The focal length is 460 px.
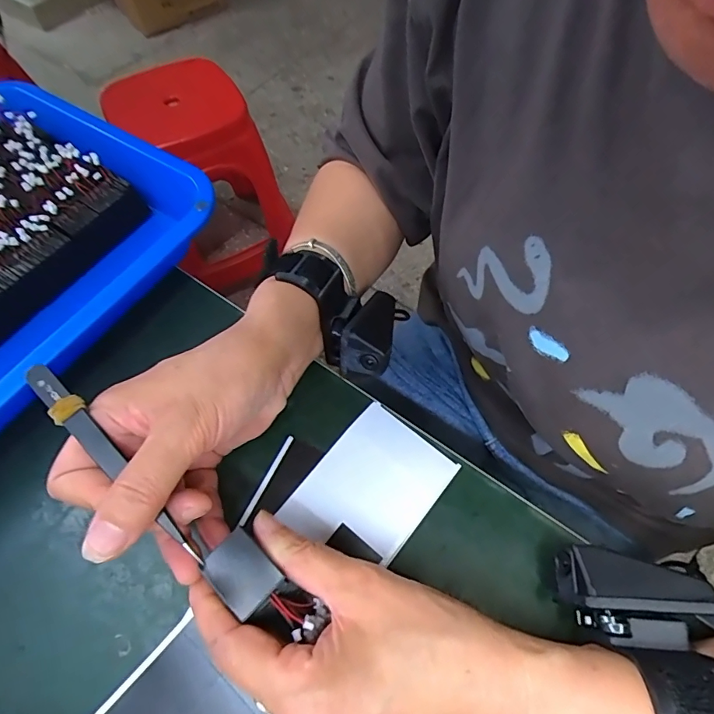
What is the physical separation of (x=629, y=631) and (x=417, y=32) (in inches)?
12.00

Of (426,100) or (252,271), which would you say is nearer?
(426,100)

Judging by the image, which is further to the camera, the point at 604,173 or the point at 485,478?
the point at 485,478

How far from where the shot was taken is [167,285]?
0.343m

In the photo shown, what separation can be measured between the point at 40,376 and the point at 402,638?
0.197 metres

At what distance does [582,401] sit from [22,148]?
432 mm

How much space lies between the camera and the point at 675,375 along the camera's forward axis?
0.212 metres

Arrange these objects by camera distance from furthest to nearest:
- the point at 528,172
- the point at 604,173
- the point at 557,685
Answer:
the point at 528,172, the point at 604,173, the point at 557,685

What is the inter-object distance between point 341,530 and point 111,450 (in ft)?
0.426

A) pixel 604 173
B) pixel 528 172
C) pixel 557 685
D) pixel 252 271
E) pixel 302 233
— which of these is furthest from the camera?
pixel 252 271

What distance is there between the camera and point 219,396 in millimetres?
211

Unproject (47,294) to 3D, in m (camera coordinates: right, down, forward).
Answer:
(-0.224, -0.045, 0.330)

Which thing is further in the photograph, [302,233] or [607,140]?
[302,233]

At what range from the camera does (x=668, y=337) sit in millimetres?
210

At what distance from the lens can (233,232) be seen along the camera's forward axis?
1.325m

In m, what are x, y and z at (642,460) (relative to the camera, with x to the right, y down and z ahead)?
(0.158, 0.057, 0.252)

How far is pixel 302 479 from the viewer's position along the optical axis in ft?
0.899

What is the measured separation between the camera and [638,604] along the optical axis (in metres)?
0.207

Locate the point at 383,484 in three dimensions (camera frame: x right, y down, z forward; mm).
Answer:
(16, 78, 277)

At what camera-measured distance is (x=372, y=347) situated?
26.5 cm

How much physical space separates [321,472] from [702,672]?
193mm

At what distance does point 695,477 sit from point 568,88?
204mm

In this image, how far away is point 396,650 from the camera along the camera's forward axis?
0.579 ft
